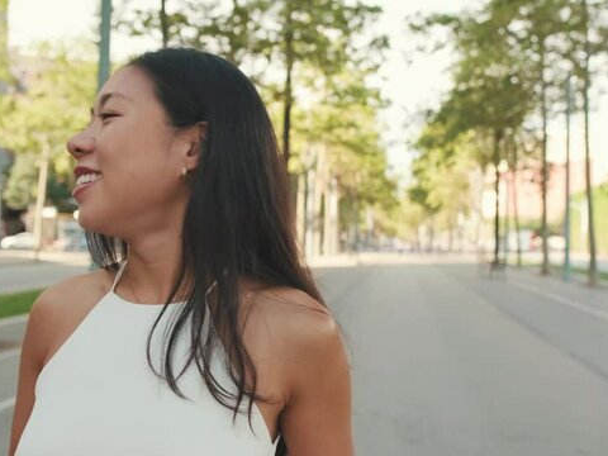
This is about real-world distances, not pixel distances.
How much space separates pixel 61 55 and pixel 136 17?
86.1 feet

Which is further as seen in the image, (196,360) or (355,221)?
(355,221)

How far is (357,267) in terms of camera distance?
47126 millimetres

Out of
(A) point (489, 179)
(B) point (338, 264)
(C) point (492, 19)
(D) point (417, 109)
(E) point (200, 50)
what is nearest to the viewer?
(E) point (200, 50)

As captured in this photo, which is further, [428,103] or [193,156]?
[428,103]

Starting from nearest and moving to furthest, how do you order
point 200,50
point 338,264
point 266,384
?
point 266,384 < point 200,50 < point 338,264

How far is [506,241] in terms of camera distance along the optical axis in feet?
174

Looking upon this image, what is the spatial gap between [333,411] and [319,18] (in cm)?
2082

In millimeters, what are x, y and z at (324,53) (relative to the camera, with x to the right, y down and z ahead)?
(508, -4232, 23183)

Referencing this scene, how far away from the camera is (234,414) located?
53.2 inches

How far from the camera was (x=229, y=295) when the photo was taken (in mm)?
1412

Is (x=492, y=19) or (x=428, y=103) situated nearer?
(x=492, y=19)

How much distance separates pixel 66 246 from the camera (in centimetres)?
7073

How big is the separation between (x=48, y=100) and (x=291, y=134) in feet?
45.3

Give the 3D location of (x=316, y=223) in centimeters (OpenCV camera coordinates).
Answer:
(70, -26, 5546)

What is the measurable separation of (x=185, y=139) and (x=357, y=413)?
7.01 meters

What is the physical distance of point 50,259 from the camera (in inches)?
2054

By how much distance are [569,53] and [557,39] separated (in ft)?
2.87

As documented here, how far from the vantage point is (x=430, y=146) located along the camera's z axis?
3597cm

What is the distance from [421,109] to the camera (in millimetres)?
33607

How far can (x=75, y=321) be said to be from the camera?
153 cm

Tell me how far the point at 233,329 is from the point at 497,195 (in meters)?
46.6

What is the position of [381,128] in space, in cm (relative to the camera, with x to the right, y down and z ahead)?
(440, -561, 5382)
